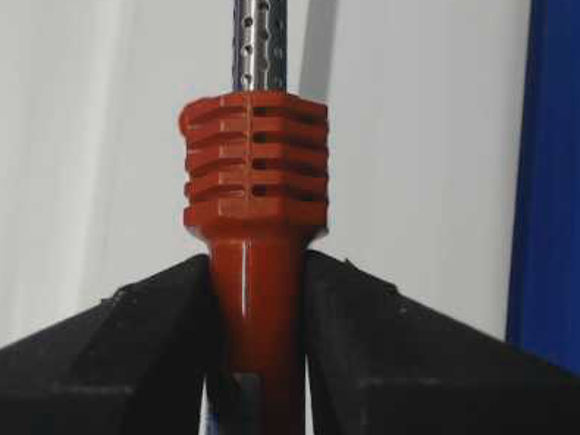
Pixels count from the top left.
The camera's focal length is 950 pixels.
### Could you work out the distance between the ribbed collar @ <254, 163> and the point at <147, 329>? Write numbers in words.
five centimetres

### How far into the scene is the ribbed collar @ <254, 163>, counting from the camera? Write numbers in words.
fifteen centimetres

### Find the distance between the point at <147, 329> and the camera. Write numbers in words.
eleven centimetres

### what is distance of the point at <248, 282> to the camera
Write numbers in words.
fifteen centimetres

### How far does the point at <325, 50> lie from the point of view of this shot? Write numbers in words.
thirty-three centimetres

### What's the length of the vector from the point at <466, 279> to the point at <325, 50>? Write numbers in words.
nine centimetres

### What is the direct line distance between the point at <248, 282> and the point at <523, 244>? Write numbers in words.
twenty-one centimetres

